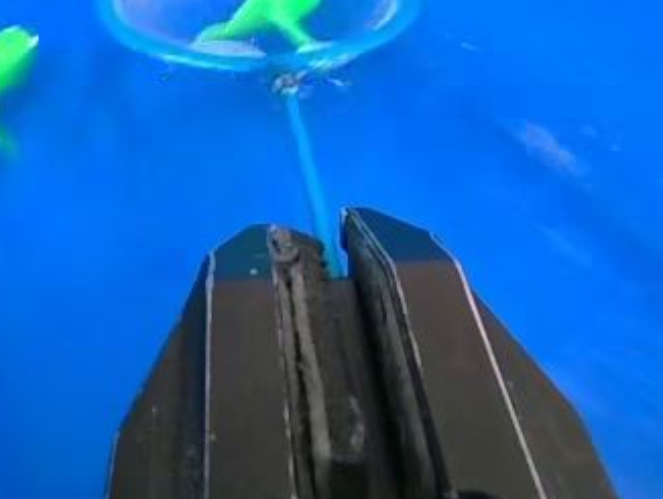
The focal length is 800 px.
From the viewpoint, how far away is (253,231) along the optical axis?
0.266 ft

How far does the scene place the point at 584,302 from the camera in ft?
0.519

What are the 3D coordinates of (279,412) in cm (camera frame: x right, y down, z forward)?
(-0.4, 1.2, 6.2)

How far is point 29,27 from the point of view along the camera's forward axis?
205 mm

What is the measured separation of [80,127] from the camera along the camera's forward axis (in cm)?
18.4

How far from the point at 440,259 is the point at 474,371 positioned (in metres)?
0.013

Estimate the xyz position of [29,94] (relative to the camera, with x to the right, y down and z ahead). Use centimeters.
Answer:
(-7.6, -3.9, 19.2)

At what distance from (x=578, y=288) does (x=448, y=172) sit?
0.036m

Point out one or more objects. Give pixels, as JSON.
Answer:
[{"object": "net", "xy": [257, 3]}]

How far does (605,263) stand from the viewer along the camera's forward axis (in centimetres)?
16.2

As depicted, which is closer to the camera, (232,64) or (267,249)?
(267,249)

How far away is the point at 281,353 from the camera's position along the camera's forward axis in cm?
6.6

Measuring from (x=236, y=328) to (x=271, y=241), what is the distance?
0.014 metres

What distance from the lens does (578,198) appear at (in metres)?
0.168

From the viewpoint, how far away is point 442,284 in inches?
2.85

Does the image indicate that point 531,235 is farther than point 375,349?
Yes
